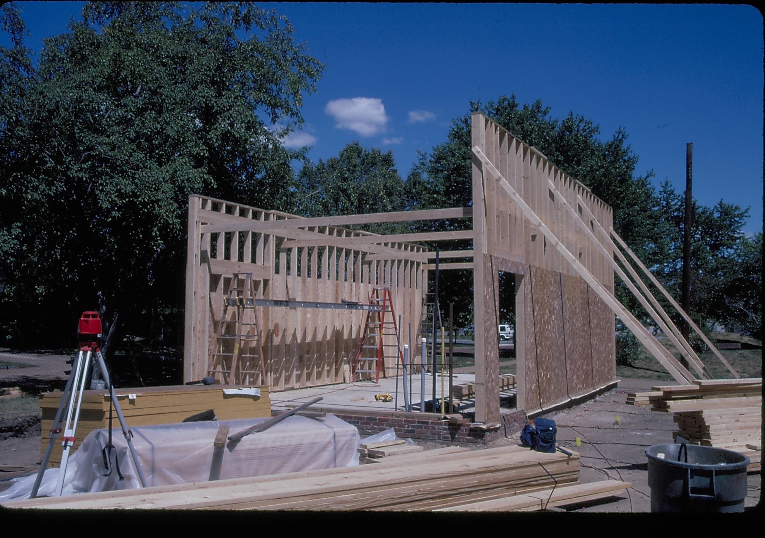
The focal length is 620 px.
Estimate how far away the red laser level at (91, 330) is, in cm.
513.7
